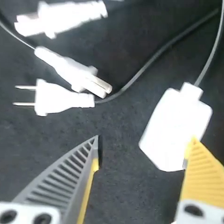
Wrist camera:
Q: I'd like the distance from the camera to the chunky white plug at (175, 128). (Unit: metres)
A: 0.135 metres
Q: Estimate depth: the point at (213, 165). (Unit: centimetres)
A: 10.1 centimetres
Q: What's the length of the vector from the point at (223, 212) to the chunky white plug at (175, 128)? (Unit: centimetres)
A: 6.8 centimetres
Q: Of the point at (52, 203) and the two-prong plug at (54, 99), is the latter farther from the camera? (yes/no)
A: yes
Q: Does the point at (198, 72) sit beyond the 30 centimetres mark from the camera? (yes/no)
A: no
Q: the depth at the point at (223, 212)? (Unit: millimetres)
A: 71 millimetres
